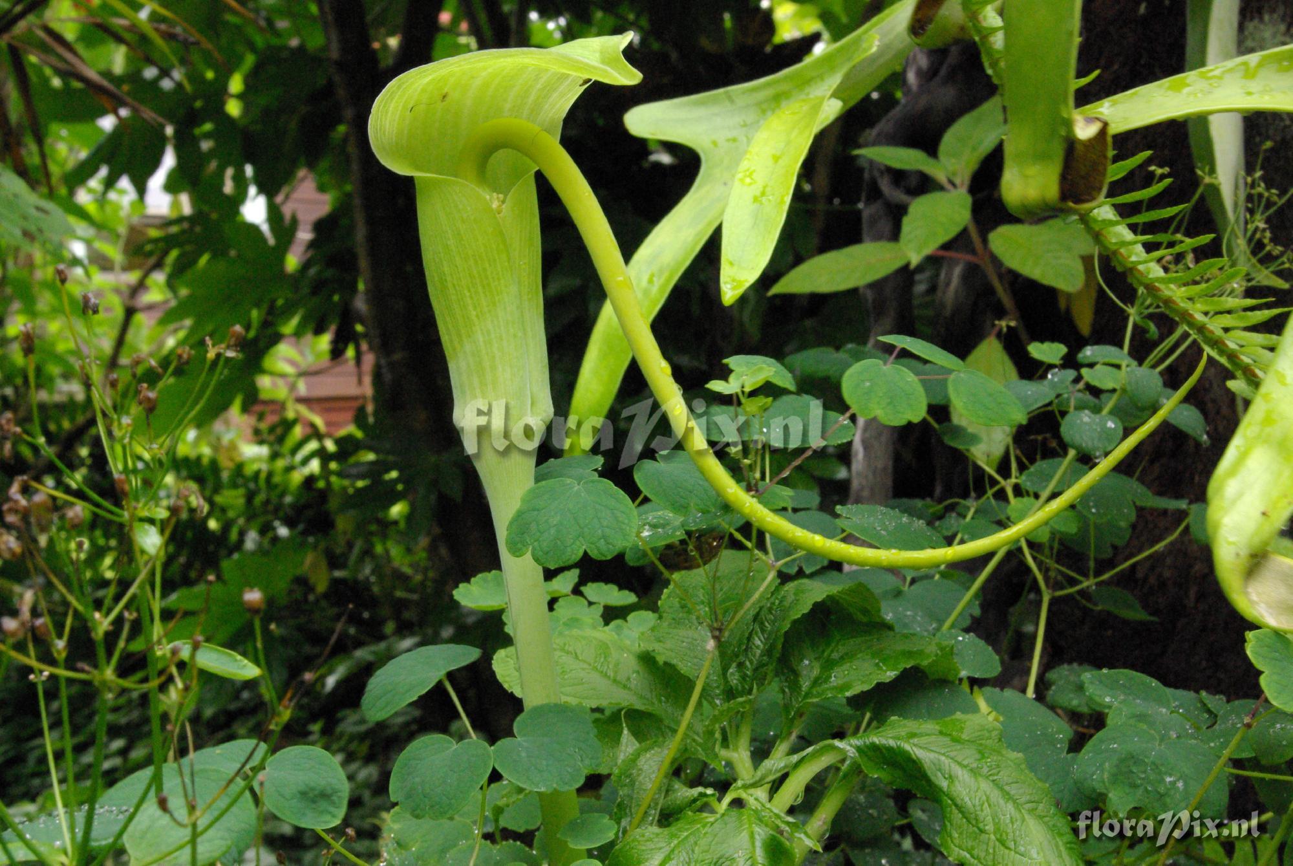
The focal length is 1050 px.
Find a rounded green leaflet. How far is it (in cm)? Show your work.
Pixel: (571, 521)
Endpoints: (507, 530), (636, 512)
Apparent size = √((636 − 507)² + (530 − 512)²) = 130 px
Real size ≈ 3.1 cm
Depth = focal length × real size / apparent size = 1050 × 3.1 / 130 = 25.0 cm
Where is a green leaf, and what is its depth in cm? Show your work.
Pixel: (845, 658)
Endpoints: (778, 669), (949, 647)
Apparent size = √((949 − 778)² + (669 − 647)²) = 172 px
Real size ≈ 4.4 cm
Depth = focal length × real size / apparent size = 1050 × 4.4 / 172 = 26.9 cm
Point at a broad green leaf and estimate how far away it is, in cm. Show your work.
Pixel: (605, 674)
Endpoints: (494, 656), (690, 692)
Apparent size = √((690 − 494)² + (692 − 656)²) = 199 px
Real size ≈ 5.6 cm
Depth = focal length × real size / apparent size = 1050 × 5.6 / 199 = 29.5 cm
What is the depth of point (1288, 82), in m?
0.25
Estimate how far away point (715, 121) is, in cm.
31.3
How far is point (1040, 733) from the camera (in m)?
0.29
